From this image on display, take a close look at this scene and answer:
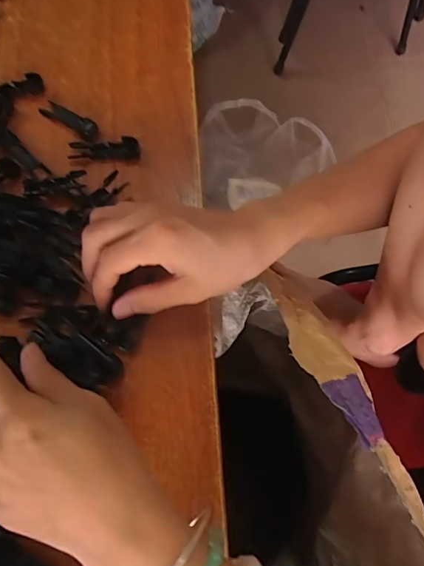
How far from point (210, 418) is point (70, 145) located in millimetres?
239

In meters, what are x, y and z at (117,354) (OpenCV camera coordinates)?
(-0.065, 0.049, 0.282)

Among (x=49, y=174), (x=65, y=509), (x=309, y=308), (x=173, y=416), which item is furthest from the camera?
(x=309, y=308)

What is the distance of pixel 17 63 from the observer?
371 mm

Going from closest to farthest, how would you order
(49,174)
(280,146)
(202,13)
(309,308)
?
(49,174), (309,308), (280,146), (202,13)

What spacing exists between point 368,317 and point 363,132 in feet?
3.027

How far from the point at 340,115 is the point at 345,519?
1.044 metres

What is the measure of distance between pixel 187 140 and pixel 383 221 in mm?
176

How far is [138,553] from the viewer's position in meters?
0.184

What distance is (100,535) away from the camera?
0.190 m

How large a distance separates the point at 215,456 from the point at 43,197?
0.752 ft

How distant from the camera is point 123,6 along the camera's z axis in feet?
1.301

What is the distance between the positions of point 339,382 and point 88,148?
26.8cm

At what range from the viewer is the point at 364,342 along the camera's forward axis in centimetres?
40.8

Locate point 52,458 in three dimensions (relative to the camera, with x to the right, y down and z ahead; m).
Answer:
(-0.077, 0.084, 0.196)

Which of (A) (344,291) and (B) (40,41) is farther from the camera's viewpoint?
(A) (344,291)

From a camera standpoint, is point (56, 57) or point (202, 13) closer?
point (56, 57)

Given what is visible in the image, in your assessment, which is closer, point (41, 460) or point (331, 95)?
point (41, 460)

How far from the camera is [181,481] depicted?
255 mm

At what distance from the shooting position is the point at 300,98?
3.650 feet

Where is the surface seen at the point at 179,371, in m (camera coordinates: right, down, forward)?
(-0.022, 0.060, 0.278)

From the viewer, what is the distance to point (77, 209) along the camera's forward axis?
0.315 meters

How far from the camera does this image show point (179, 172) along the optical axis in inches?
13.16
